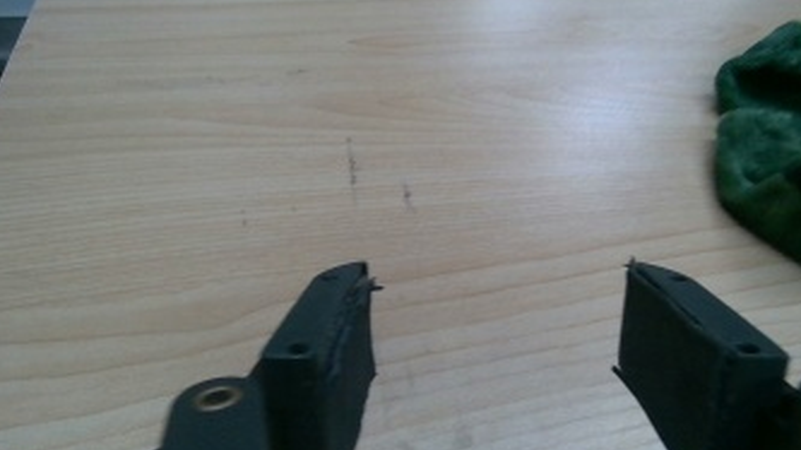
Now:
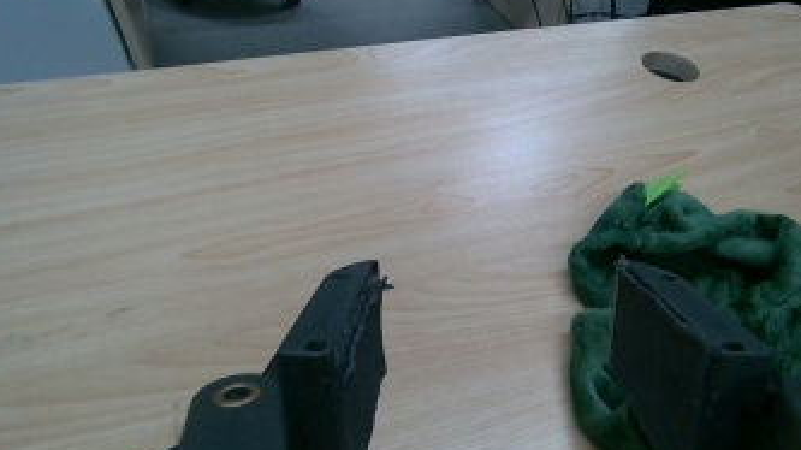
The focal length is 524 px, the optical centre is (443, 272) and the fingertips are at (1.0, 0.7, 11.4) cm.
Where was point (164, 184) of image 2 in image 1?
out of view
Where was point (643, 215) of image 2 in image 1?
out of view
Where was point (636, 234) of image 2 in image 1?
[792, 53]
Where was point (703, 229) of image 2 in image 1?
out of view
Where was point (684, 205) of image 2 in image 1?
out of view
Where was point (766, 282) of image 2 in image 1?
out of view
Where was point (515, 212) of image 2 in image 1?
[658, 48]
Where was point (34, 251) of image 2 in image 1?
[223, 24]
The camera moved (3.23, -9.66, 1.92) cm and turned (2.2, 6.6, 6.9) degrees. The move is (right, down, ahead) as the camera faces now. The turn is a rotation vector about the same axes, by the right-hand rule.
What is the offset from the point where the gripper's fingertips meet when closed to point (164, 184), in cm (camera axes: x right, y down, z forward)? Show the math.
Same point in image 1: out of view, so can't triangulate
Estimated depth ≈ 28.9 cm
Right of the camera = (x - centre x) * depth / focal length = (164 - 443) * 28.9 / 524 = -15.4 cm
Down from the camera = (y - centre y) * depth / focal length = (184 - 272) * 28.9 / 524 = -4.9 cm
From the fingertips = (right, down, depth) - fingertips = (-15.4, -4.9, 28.9) - (1.0, 0.7, 11.4) = (-16.4, -5.6, 17.5) cm
Is that point where the fingertips would close? no
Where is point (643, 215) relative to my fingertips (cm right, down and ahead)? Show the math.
Same point in image 1: out of view, so can't triangulate
Estimated depth ≈ 26.5 cm
Right of the camera = (x - centre x) * depth / focal length = (643 - 443) * 26.5 / 524 = 10.1 cm
Down from the camera = (y - centre y) * depth / focal length = (215 - 272) * 26.5 / 524 = -2.9 cm
From the fingertips = (right, down, depth) - fingertips = (10.1, -2.9, 26.5) - (1.0, 0.7, 11.4) = (9.1, -3.6, 15.1) cm
Is that point where the fingertips would close? no
